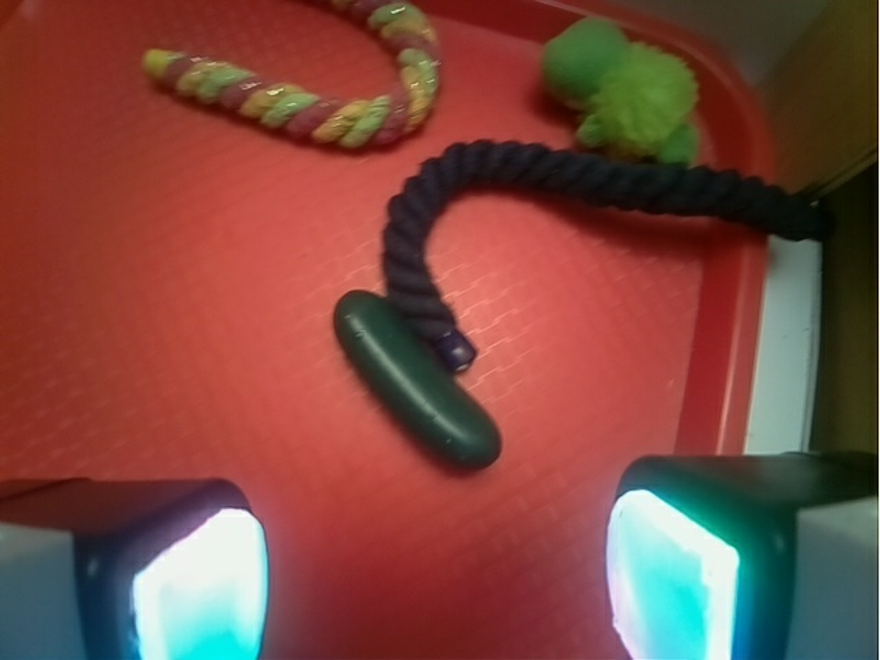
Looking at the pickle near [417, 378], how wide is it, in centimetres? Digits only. 2.4
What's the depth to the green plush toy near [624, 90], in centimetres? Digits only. 16.4
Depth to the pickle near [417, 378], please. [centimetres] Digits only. 15.1
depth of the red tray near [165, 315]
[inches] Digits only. 6.7
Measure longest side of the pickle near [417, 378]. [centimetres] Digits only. 7.4
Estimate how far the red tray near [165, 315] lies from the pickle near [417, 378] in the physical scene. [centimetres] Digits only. 10.0
